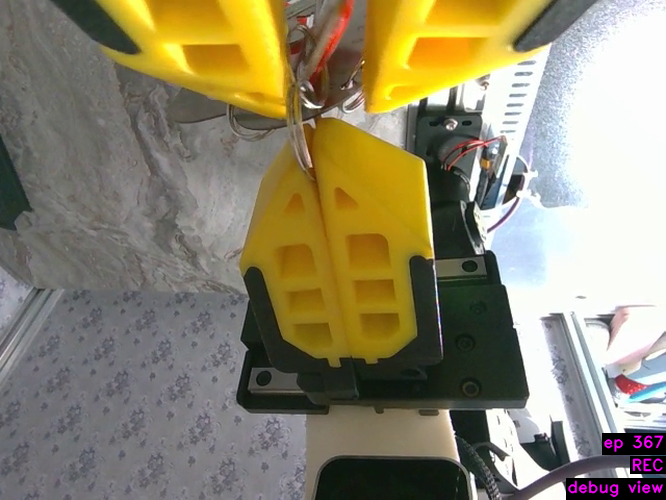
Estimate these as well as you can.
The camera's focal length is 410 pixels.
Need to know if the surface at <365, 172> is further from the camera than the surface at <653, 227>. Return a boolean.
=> false
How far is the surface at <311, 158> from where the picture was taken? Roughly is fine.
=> The camera is 0.09 metres from the surface at <311, 158>.
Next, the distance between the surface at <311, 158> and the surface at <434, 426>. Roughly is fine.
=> Somewhere around 0.10 metres.
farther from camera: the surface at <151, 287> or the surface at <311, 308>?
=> the surface at <151, 287>
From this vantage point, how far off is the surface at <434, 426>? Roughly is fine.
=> It's roughly 0.14 metres from the lens.
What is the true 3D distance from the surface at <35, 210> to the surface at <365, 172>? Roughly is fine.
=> Looks like 0.70 metres.
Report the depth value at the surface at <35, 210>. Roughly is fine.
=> The camera is 0.62 metres from the surface at <35, 210>.
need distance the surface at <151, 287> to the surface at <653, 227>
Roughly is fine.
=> 0.80 metres or so.
